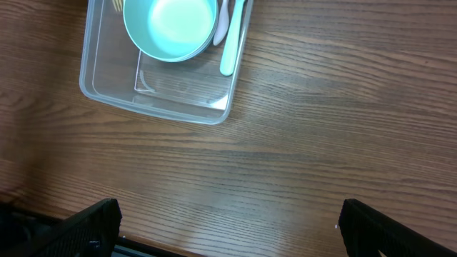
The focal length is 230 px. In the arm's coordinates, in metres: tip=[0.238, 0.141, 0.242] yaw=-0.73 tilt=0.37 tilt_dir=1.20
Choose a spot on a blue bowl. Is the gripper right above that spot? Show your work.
Blue bowl: at (170, 25)
Spot straight below the gripper: (250, 136)
Error right in the picture ≈ -0.117 m
Error up in the picture ≈ 0.161 m
Picture right, in the arm's axes = (cos(yaw), sin(yaw)) = (cos(-0.73), sin(-0.73)) = (0.745, -0.667)
Picture up, in the arm's axes = (-sin(yaw), cos(yaw)) = (0.667, 0.745)
Move = error right × picture right + error up × picture up = -0.117 × (0.745, -0.667) + 0.161 × (0.667, 0.745) = (0.020, 0.198) m
New position = tip + move = (0.238, 0.141) + (0.020, 0.198) = (0.258, 0.339) m
Length of the move = √(0.020² + 0.198²) = 0.199 m
Lined up (within 0.02 m)? 0.199 ≥ 0.02, so no
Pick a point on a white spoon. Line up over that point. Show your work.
White spoon: at (223, 24)
Spot straight below the gripper: (250, 136)
Error right in the picture ≈ -0.041 m
Error up in the picture ≈ 0.160 m
Picture right, in the arm's axes = (cos(yaw), sin(yaw)) = (cos(-0.73), sin(-0.73)) = (0.745, -0.667)
Picture up, in the arm's axes = (-sin(yaw), cos(yaw)) = (0.667, 0.745)
Move = error right × picture right + error up × picture up = -0.041 × (0.745, -0.667) + 0.160 × (0.667, 0.745) = (0.076, 0.147) m
New position = tip + move = (0.238, 0.141) + (0.076, 0.147) = (0.314, 0.288) m
Length of the move = √(0.076² + 0.147²) = 0.165 m
Lined up before moving (within 0.02 m)? 0.165 ≥ 0.02, so no
